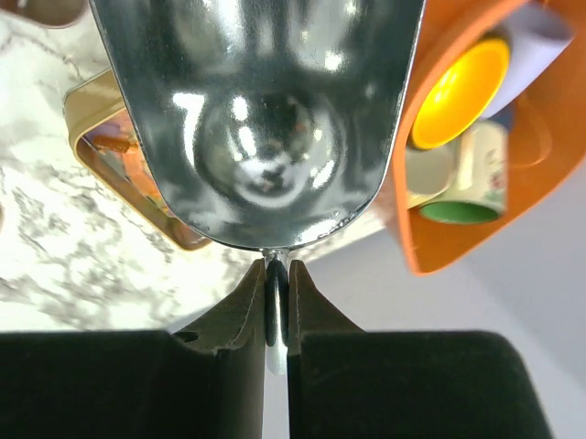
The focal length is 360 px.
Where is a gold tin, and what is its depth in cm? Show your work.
Position in the image: (103, 137)
Edges: (78, 87), (162, 233)
Apparent size = sqrt((162 - 78)^2 + (233 - 87)^2) = 168 px
Actual size ≈ 14.4 cm
Depth = focal length * actual size / apparent size = 360 * 14.4 / 168 = 30.9 cm
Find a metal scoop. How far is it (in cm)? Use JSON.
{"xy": [263, 102], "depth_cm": 9.2}
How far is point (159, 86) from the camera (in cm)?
8.9
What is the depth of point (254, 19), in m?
0.080
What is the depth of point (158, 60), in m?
0.086
